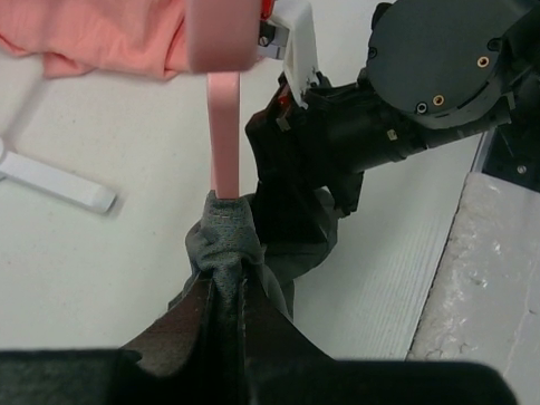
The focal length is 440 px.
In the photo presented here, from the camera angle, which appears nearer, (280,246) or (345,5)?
(280,246)

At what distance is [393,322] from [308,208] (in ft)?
0.744

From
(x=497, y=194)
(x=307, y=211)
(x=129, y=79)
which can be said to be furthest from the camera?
(x=129, y=79)

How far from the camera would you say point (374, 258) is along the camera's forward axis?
483 mm

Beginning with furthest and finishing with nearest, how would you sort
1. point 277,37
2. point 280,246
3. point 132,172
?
point 132,172, point 280,246, point 277,37

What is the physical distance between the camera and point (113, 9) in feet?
1.810

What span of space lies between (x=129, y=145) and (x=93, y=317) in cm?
21.5

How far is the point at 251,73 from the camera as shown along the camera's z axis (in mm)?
572

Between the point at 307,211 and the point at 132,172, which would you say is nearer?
the point at 307,211

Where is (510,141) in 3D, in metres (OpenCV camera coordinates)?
(0.277, -0.070, 0.513)

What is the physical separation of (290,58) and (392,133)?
0.077m

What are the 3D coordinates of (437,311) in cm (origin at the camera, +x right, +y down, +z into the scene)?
(17.5, 11.4, 45.6)

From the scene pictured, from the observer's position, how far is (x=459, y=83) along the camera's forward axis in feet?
0.626

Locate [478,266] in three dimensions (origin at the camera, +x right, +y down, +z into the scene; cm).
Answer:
(22.2, 6.8, 46.9)

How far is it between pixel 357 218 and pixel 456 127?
0.816 feet

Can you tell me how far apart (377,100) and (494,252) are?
11.50 inches

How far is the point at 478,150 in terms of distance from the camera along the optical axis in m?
0.519

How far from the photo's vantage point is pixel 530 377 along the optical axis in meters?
0.431

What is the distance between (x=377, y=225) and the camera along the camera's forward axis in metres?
0.495

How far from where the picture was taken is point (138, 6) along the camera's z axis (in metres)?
0.540

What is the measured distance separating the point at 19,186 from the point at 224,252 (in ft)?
1.693

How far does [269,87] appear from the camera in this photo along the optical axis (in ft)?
1.849

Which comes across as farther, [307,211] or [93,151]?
[93,151]
